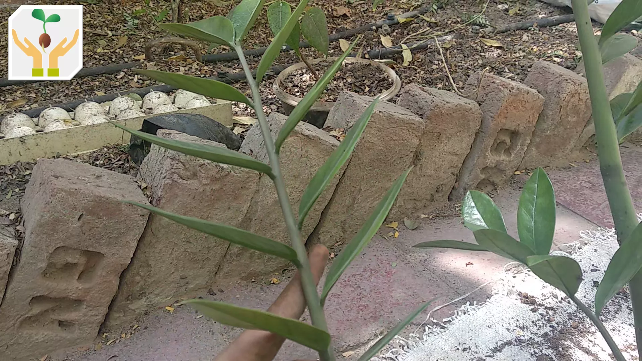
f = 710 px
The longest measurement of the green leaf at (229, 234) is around 3.8 inches.
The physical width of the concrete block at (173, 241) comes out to 3.2 inches.
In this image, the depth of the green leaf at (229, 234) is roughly 14.8 inches.
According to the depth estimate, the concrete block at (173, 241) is 27.4 inches from the camera.
